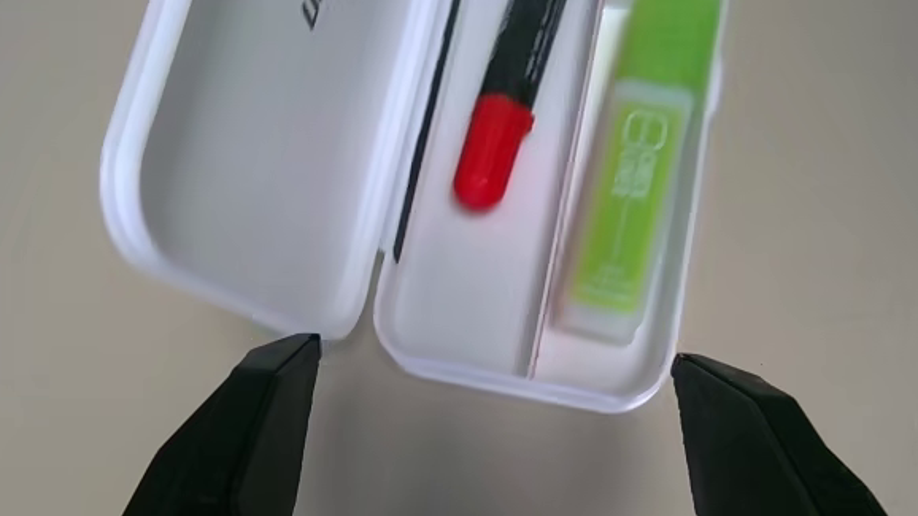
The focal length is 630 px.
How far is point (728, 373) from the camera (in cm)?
10.5
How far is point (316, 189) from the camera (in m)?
0.162
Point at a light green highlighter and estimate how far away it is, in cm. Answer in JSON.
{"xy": [666, 57], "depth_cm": 18.8}
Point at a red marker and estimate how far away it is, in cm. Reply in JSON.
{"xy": [504, 113], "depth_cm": 18.8}
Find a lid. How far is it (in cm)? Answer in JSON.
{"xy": [262, 124], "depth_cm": 14.1}
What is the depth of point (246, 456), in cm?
8.4
